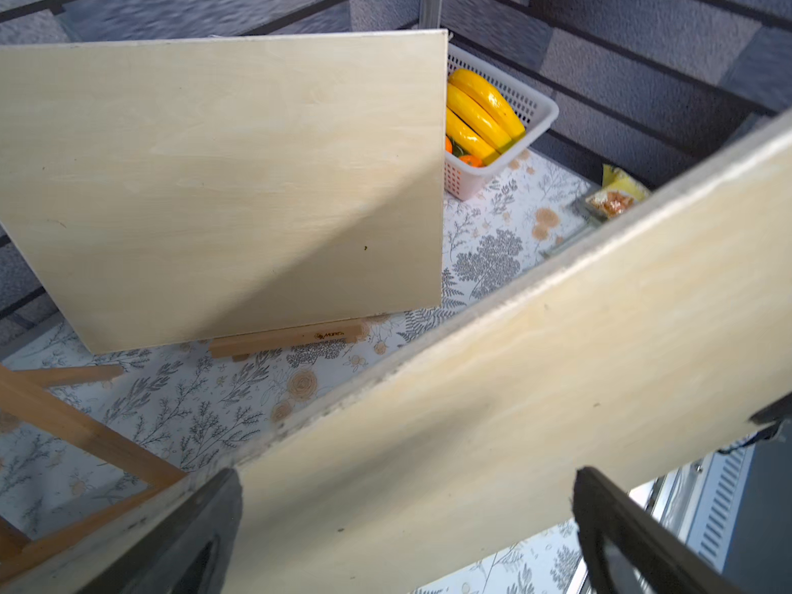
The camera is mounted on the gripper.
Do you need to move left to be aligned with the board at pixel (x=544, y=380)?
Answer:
No.
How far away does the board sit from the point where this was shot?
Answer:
About 13.5 centimetres.
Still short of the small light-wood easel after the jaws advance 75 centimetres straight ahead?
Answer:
No.
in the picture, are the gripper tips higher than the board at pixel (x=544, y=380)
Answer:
No.
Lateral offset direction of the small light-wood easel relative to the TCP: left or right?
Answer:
Left.
